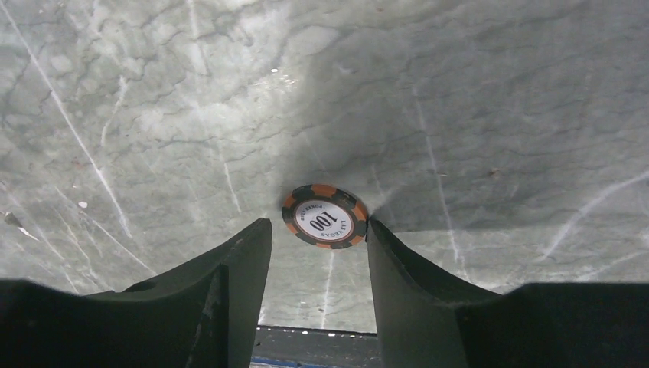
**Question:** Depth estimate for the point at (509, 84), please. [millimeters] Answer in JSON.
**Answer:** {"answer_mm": 97}

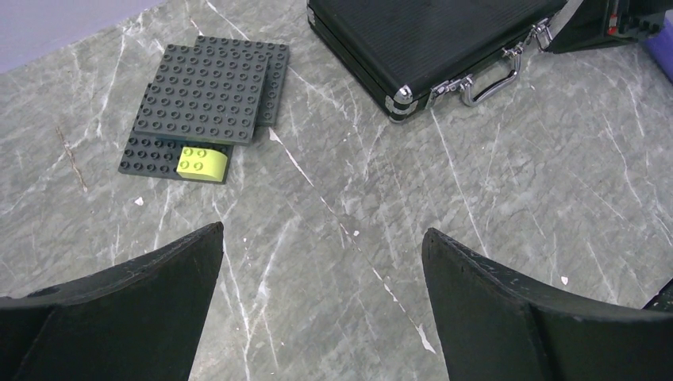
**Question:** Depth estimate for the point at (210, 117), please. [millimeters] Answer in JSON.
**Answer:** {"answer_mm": 387}

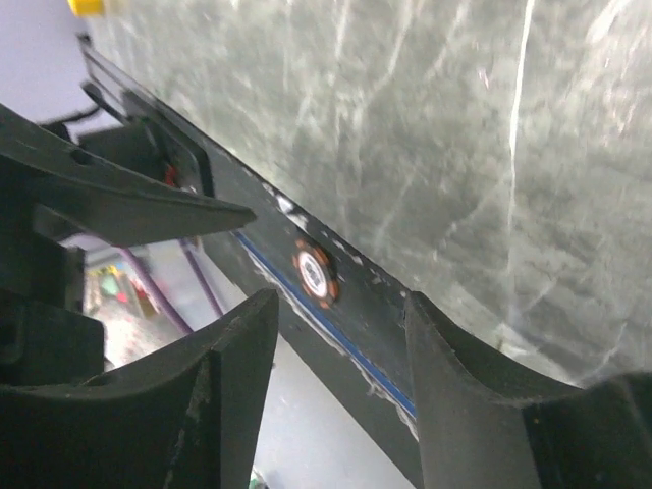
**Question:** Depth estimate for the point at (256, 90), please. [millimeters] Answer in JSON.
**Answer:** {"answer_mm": 235}

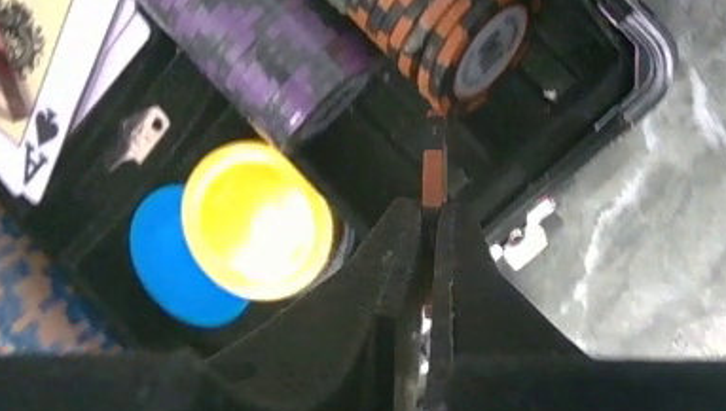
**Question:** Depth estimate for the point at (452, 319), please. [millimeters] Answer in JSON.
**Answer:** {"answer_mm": 91}

